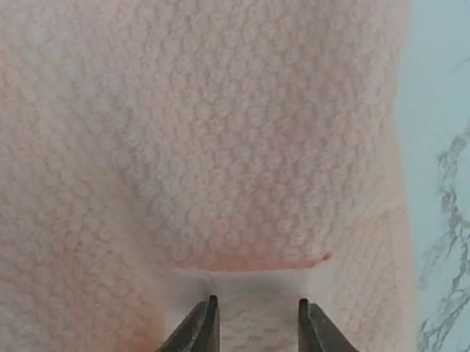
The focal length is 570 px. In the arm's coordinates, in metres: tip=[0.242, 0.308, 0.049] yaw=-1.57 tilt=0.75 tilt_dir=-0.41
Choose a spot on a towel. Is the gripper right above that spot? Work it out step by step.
Towel: pixel (83, 121)
Going straight down, the gripper lands at: (245, 308)
Gap right in the image ≈ -0.039 m
Gap up in the image ≈ 0.050 m
Image right, in the arm's axes = (cos(yaw), sin(yaw)) = (cos(-1.57), sin(-1.57)) = (0.001, -1.000)
Image up, in the arm's axes = (-sin(yaw), cos(yaw)) = (1.000, 0.001)
Move = gap right * image right + gap up * image up = -0.039 * (0.001, -1.000) + 0.050 * (1.000, 0.001) = (0.050, 0.039) m
Goal = tip + move = (0.242, 0.308) + (0.050, 0.039) = (0.292, 0.347) m
Distance to move = sqrt(0.050^2 + 0.039^2) = 0.063 m
Lined up (within 0.02 m)? 0.063 >= 0.02, so no
